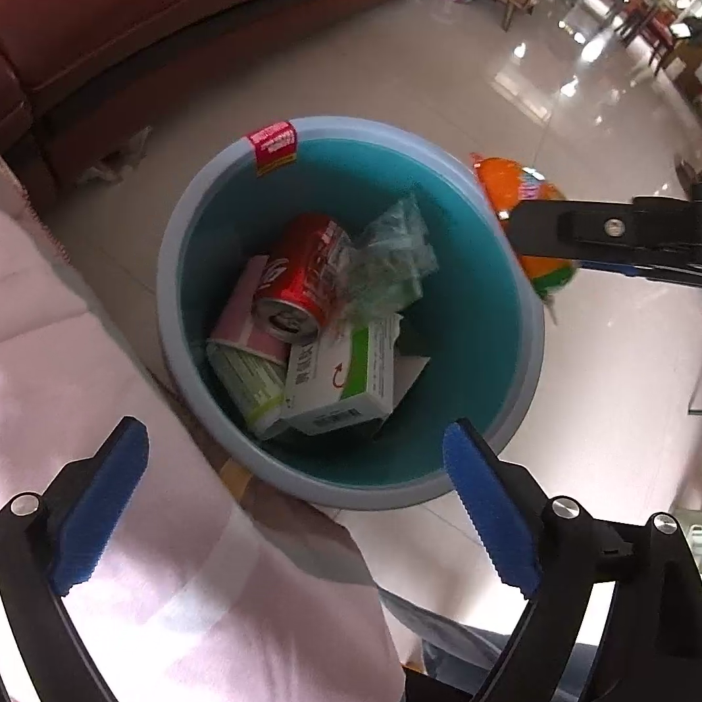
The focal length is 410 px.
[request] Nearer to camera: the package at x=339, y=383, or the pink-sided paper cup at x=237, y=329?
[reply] the package
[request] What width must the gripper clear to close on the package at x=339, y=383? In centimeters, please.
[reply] roughly 8 centimeters
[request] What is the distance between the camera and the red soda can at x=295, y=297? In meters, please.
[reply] roughly 0.28 meters
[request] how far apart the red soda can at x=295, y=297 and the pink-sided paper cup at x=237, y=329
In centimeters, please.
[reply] roughly 6 centimeters
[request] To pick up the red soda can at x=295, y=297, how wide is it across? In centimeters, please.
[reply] roughly 6 centimeters
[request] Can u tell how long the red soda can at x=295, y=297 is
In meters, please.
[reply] roughly 0.10 meters
